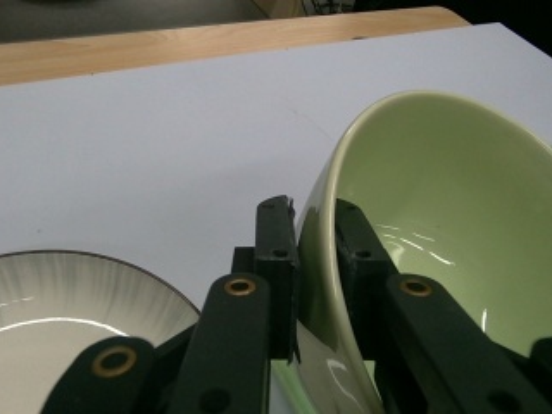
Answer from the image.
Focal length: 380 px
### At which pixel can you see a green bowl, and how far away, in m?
column 463, row 233, 0.140 meters

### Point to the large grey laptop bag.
I can't spot any large grey laptop bag.

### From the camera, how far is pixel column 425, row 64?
The camera is 0.448 meters from pixel column 425, row 64.

